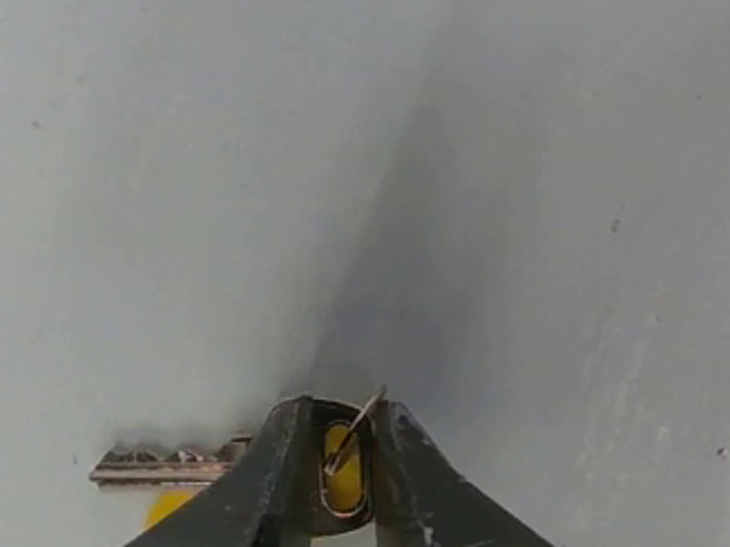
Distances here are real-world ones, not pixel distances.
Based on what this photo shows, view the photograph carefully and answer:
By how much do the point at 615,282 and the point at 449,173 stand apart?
0.03 m

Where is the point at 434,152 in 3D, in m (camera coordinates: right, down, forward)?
(0.012, -0.021, 0.153)

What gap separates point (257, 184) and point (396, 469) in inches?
2.59

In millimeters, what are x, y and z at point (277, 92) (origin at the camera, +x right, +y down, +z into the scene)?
(-15, -32, 156)

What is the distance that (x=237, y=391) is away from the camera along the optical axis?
6.22 inches

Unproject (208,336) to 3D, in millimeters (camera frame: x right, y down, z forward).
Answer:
(-28, 11, 158)

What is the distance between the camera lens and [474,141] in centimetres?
15.2

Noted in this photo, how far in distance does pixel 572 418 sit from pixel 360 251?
0.154 ft

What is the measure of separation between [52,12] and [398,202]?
0.07 metres

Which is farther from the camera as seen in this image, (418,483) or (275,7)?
(275,7)

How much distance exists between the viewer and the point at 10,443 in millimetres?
164

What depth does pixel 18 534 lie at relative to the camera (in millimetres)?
164

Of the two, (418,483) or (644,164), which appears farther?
(644,164)

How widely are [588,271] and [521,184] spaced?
0.02 meters

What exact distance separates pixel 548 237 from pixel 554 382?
0.082 ft

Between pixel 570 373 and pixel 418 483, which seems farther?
pixel 570 373

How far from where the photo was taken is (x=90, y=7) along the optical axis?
0.526 feet

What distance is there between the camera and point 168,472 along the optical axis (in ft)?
0.52

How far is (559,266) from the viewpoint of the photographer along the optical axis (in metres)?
0.15

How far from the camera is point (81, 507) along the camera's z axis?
0.16m

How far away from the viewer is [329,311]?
0.511 ft
